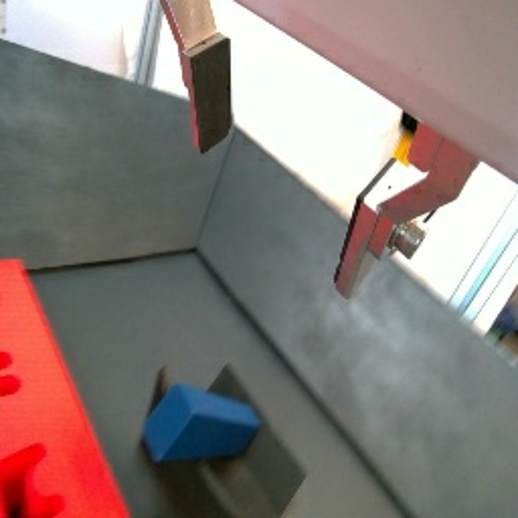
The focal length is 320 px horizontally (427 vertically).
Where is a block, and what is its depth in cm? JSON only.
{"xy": [187, 423], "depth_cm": 19.4}
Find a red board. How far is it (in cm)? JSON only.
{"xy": [53, 462], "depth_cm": 20.8}
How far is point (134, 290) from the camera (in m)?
0.434
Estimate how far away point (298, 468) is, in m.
0.306
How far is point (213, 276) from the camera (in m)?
0.542
